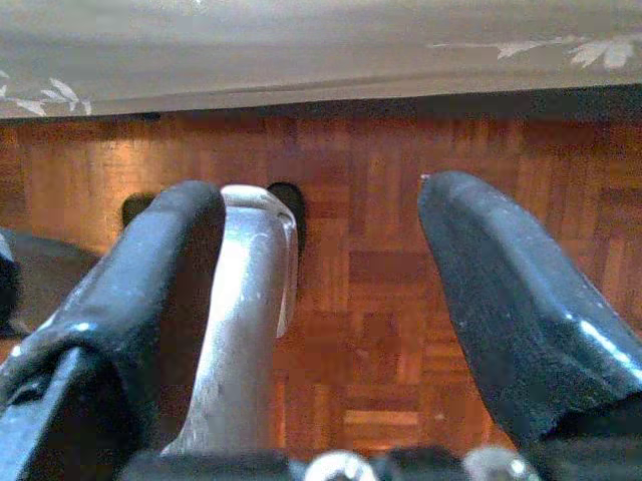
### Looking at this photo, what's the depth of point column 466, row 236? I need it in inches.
3.0 in

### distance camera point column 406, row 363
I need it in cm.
69.9 cm

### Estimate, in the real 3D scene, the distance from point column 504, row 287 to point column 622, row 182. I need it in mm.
723 mm

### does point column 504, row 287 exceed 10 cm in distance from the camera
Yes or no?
no

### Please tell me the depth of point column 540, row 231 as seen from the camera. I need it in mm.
66 mm

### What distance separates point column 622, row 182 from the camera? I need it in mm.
626 mm

